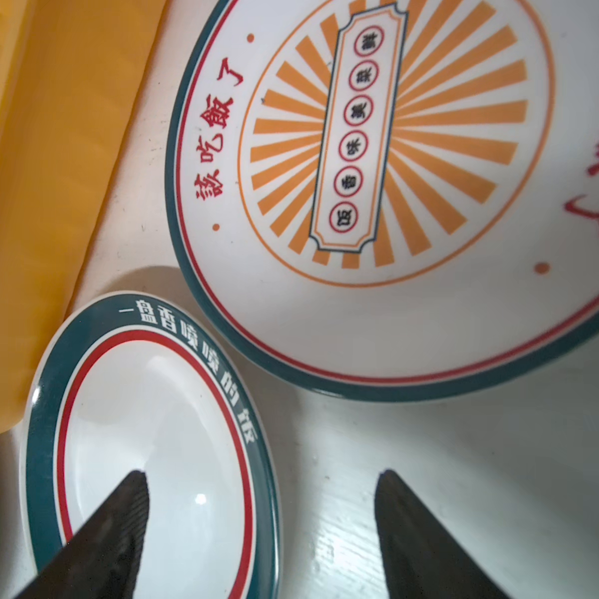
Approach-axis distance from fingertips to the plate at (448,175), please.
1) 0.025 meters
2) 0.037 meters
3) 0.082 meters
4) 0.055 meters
4
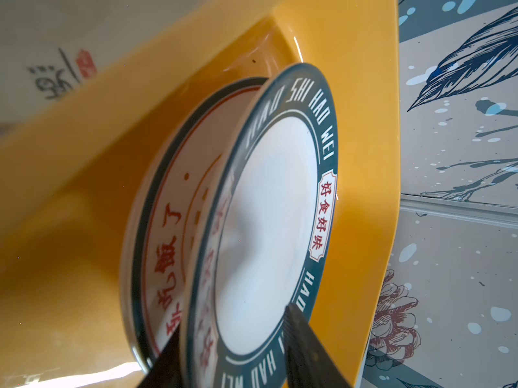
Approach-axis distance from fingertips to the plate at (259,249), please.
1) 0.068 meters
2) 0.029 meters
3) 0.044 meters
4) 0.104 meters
3
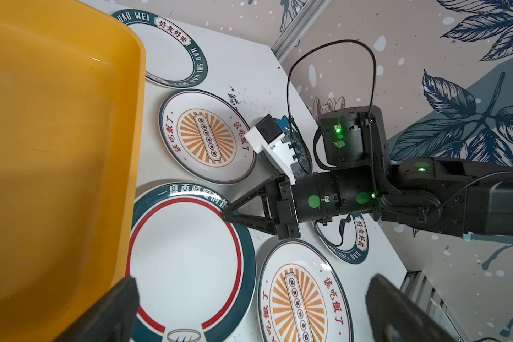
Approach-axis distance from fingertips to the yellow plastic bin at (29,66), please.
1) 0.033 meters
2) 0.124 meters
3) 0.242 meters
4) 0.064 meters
3
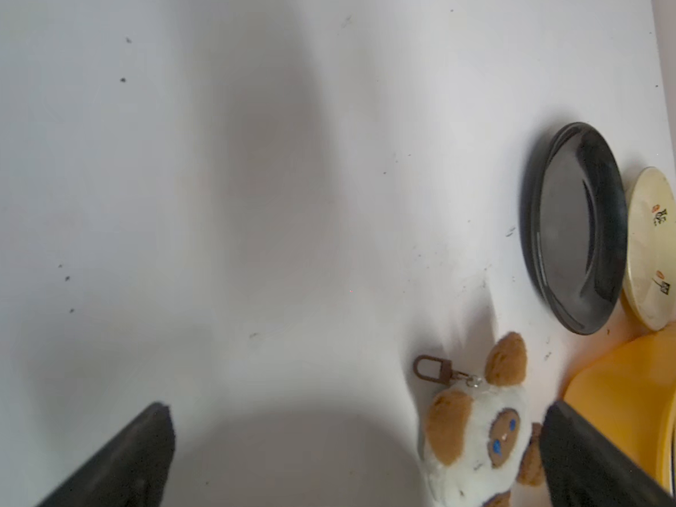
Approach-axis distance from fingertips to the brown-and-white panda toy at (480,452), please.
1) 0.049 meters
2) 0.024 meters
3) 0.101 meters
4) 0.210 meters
1
